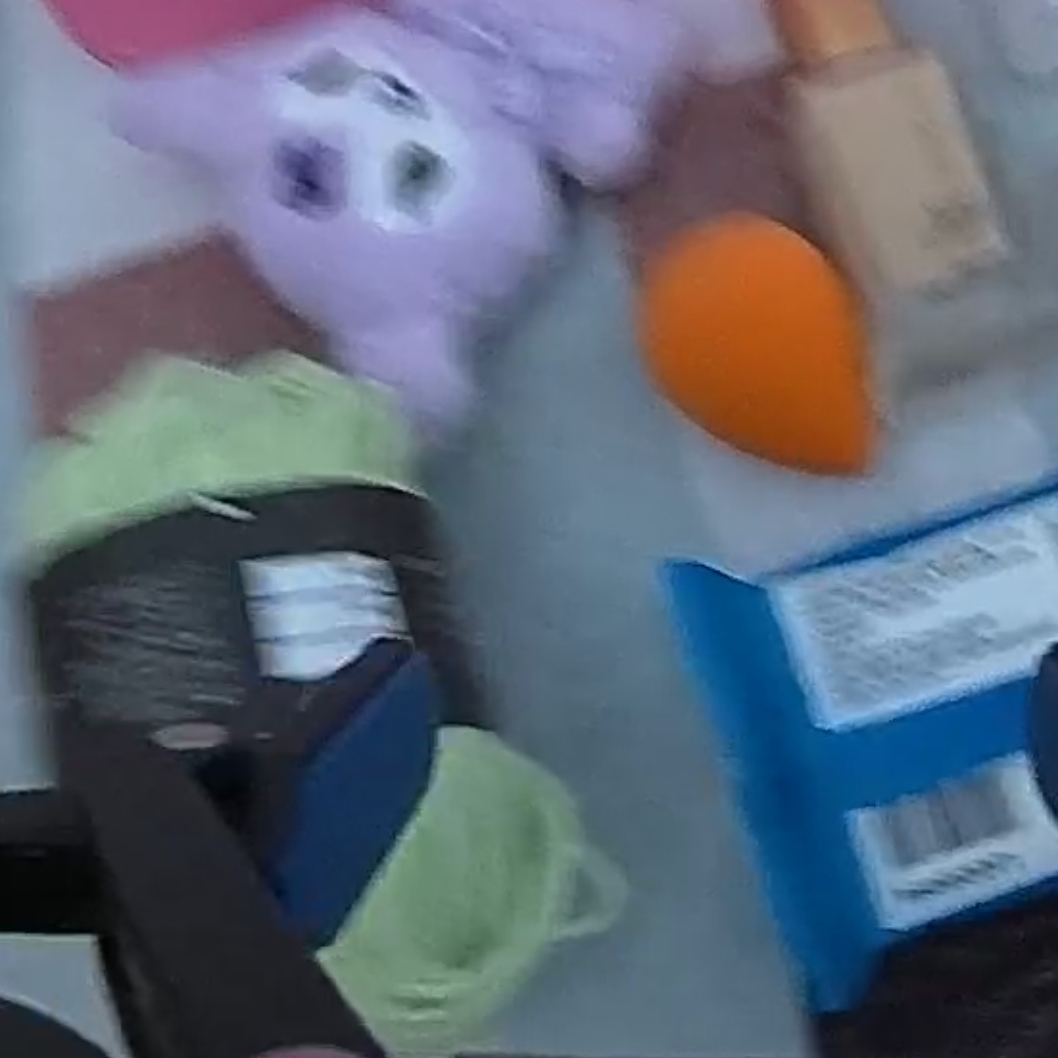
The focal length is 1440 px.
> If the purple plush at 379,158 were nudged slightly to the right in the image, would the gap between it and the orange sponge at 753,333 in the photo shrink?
yes
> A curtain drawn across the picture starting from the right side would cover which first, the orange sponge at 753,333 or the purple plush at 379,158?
the orange sponge
